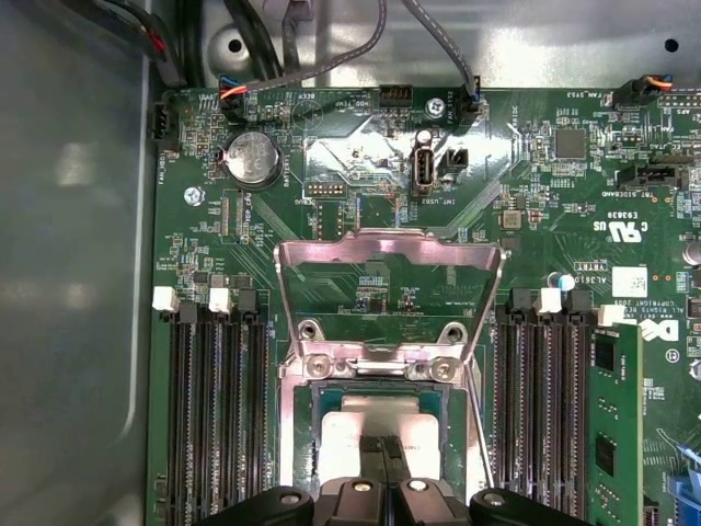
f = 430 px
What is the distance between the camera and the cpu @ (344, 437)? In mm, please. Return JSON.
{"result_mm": 157}
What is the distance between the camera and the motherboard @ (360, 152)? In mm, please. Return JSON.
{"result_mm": 169}
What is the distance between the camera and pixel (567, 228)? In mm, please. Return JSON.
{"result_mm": 164}
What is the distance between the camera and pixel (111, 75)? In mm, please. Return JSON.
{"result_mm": 145}
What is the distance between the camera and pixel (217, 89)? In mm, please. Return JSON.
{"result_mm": 172}
